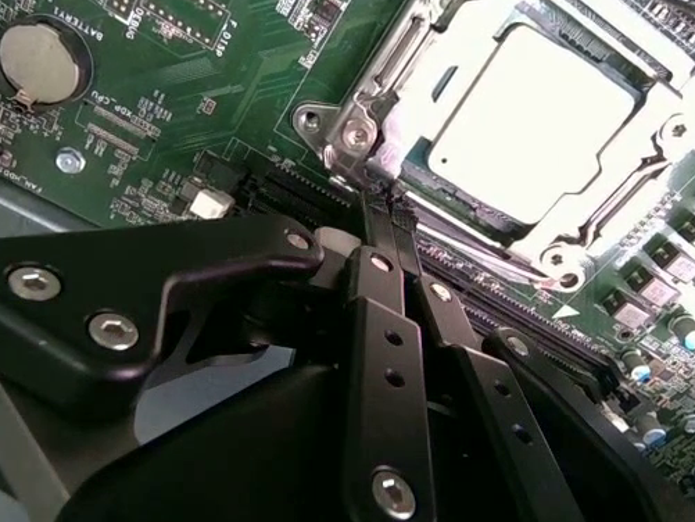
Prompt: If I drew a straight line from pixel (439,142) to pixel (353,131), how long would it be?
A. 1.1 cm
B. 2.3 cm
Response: B

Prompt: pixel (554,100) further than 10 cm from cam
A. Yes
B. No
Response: A

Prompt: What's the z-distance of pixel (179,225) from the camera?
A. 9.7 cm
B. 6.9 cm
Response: A

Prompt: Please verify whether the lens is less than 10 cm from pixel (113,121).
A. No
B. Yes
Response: A

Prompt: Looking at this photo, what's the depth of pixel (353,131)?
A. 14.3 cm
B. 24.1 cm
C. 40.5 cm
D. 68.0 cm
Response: A

